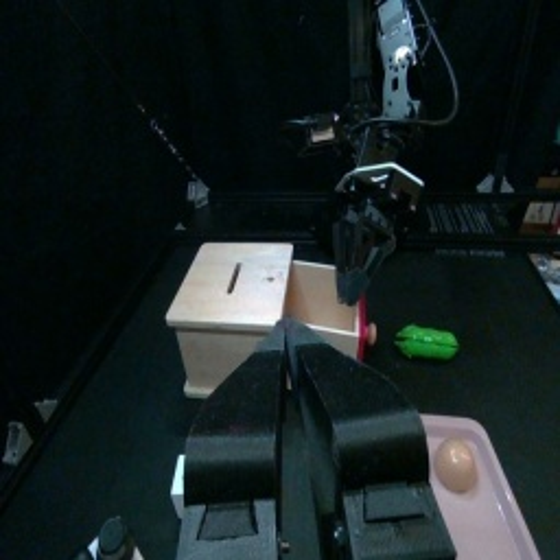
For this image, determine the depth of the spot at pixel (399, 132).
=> 437mm
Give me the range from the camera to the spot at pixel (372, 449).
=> 59mm
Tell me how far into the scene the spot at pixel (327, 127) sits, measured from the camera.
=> 450mm
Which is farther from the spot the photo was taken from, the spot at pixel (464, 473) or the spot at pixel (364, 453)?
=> the spot at pixel (464, 473)
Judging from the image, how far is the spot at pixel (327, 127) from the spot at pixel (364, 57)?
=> 153mm
